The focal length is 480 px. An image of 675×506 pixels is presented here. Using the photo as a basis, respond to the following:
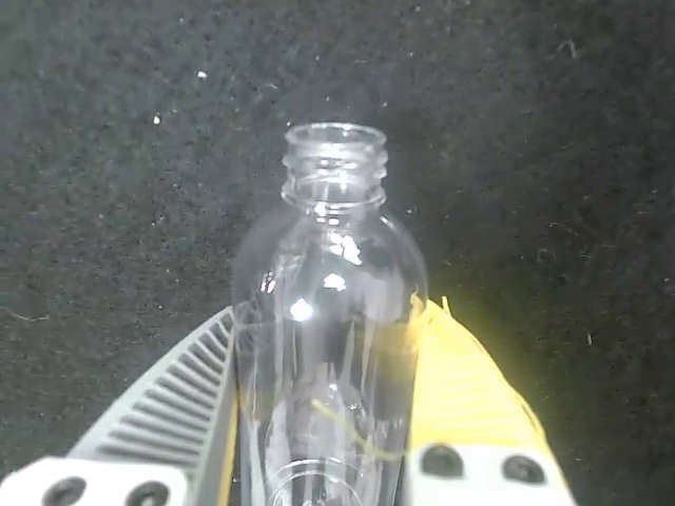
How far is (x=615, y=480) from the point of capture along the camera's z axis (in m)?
0.145

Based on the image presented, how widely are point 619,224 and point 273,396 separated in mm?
94

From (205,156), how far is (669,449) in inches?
6.15

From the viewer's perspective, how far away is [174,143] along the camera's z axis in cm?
11.9

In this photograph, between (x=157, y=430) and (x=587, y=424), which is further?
(x=587, y=424)

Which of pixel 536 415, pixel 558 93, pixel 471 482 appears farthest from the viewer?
pixel 536 415

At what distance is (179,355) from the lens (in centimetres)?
10.3

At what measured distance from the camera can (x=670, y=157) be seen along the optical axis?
11.4 cm

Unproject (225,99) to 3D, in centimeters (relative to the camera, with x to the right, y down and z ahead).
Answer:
(-2.4, -3.5, 11.5)

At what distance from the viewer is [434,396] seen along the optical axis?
0.311 feet

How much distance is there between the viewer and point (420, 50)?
110 millimetres

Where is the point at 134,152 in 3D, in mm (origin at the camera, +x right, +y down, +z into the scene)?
(-48, -24, 120)

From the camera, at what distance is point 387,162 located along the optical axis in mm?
118

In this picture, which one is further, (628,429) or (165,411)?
(628,429)

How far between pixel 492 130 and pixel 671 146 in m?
0.042

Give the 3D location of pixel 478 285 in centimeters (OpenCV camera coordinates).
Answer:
(4.0, 1.0, 12.7)

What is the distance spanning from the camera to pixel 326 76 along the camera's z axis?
0.112 meters

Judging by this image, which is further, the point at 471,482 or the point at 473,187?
the point at 473,187

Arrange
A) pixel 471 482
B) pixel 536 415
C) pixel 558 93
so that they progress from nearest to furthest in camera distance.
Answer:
pixel 471 482 → pixel 558 93 → pixel 536 415

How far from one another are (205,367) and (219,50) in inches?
2.83

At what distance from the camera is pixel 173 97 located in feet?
0.379

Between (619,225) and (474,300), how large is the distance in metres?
0.040

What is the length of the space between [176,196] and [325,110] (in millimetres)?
44
